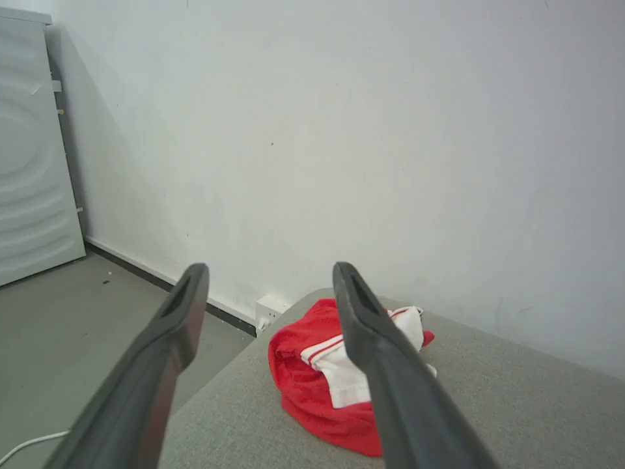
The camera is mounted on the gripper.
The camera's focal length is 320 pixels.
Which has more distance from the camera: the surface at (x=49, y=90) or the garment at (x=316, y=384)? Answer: the surface at (x=49, y=90)
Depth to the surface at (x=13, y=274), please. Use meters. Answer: ~1.070 meters
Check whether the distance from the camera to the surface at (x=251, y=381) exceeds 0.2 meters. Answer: yes
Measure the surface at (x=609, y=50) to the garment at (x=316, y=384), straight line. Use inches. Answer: ~22.4 inches
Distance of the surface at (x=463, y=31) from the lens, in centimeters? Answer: ~50.7 centimeters
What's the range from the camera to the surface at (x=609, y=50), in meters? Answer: ~0.437 meters
